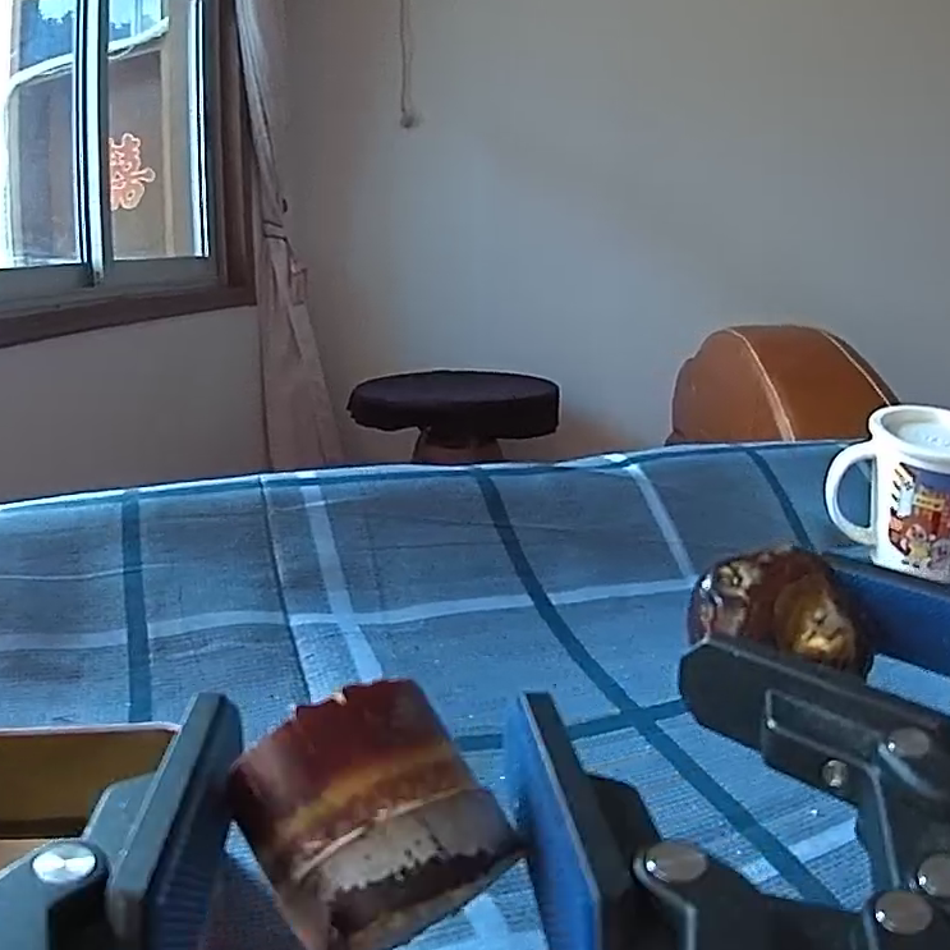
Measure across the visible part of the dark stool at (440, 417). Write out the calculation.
Real span ≈ 57.0 cm
Edges: (352, 417), (558, 417)
Span in the image = 558 − 352 = 206 px
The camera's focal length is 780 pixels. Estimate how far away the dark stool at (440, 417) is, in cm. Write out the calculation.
Depth = focal length × real span / span in the image = 780 × 57.0 / 206 = 215.8 cm
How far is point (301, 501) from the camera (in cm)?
43.9
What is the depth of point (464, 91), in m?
2.281
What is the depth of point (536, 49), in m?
2.170
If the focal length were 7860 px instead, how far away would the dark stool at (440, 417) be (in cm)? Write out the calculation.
Depth = focal length × real span / span in the image = 7860 × 57.0 / 206 = 2174.9 cm
